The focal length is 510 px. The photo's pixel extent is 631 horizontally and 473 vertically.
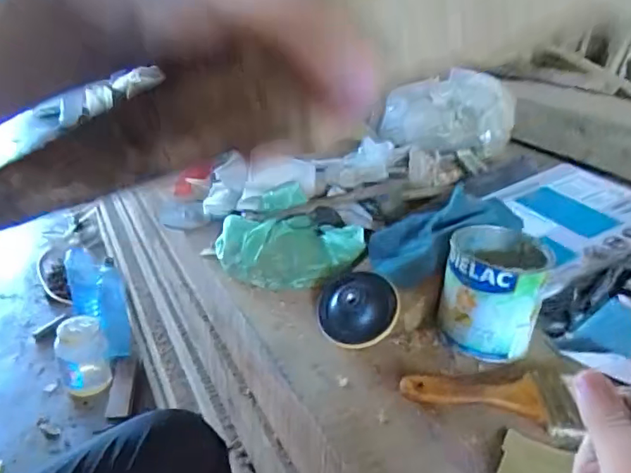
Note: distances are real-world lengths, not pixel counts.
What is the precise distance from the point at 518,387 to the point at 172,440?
0.340 m

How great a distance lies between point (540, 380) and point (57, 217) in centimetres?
219.4

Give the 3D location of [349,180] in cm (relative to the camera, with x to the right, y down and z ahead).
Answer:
(5.5, -9.3, 84.4)

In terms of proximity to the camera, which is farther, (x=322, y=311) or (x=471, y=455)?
(x=322, y=311)

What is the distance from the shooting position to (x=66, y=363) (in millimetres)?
1281

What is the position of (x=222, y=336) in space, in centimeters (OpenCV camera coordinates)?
(-13.5, 14.4, 72.5)

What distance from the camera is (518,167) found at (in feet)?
2.789

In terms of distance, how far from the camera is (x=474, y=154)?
946 millimetres

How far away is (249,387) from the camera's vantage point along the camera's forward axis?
636 millimetres

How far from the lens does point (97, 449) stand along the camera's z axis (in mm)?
482

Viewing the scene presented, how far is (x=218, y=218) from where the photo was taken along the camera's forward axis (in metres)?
0.786

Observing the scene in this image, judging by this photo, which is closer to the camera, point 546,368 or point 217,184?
point 546,368

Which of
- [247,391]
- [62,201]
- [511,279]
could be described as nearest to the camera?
[62,201]

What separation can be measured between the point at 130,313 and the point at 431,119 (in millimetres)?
954

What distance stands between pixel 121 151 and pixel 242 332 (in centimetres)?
40.3

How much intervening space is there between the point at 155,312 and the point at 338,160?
0.660 meters

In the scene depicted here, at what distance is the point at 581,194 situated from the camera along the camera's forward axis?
78.7 centimetres

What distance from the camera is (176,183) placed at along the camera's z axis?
89.2 cm

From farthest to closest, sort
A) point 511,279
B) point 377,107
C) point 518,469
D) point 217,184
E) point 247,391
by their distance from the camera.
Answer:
point 377,107, point 217,184, point 247,391, point 511,279, point 518,469

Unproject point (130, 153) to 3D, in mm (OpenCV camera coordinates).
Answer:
(-79, -36, 214)

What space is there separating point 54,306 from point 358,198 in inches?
51.68

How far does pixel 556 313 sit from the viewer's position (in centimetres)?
60.9
